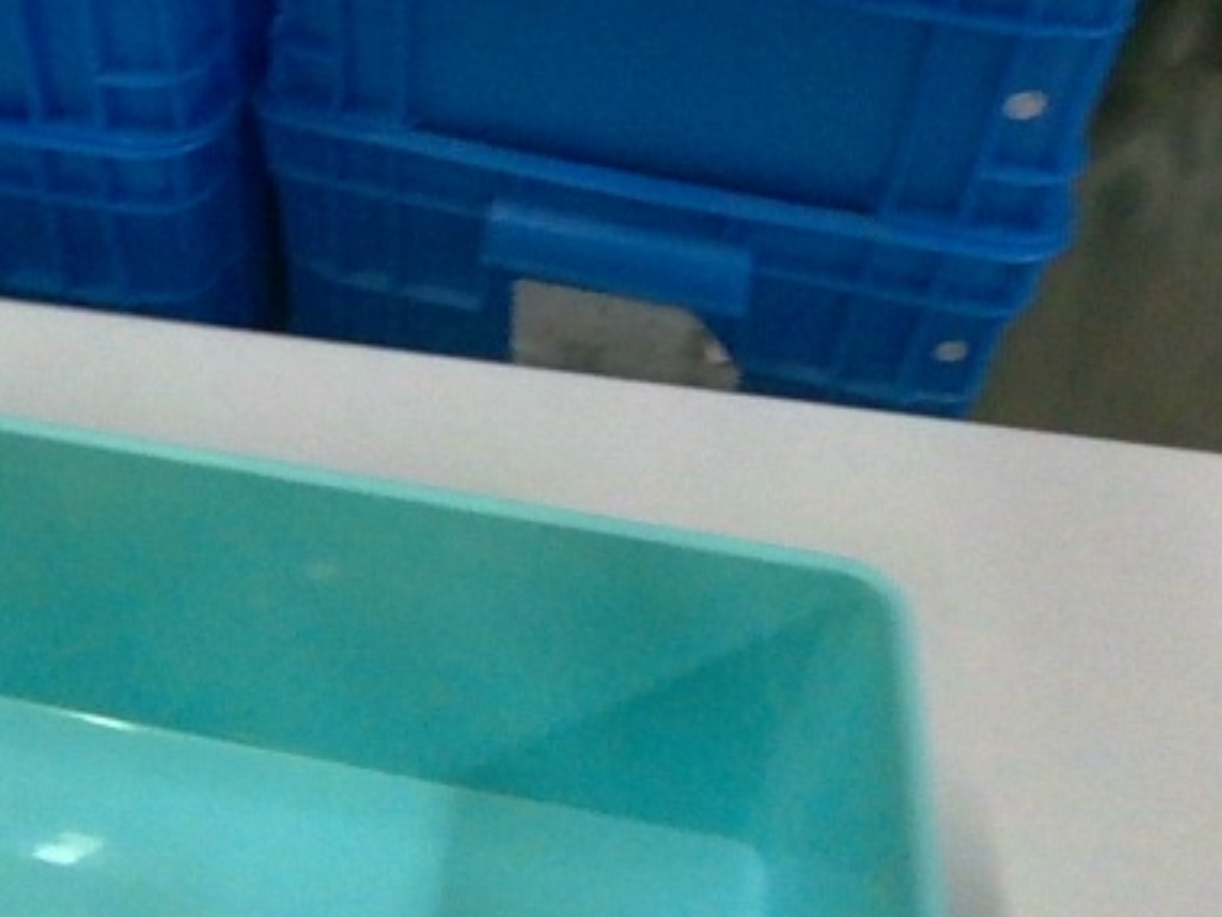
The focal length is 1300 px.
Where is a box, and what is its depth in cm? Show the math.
Position in the image: (422, 239)
Edge pixels: (284, 220), (1021, 312)
Size in the image = sqrt((1021 - 284)**2 + (312 - 220)**2) = 743 px
Physical size ~ 30.9 cm
Distance from the camera = focal length * physical size / size in the image = 1300 * 30.9 / 743 = 54.1 cm
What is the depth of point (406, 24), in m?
0.487
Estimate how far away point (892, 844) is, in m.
0.219
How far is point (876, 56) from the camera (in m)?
0.446
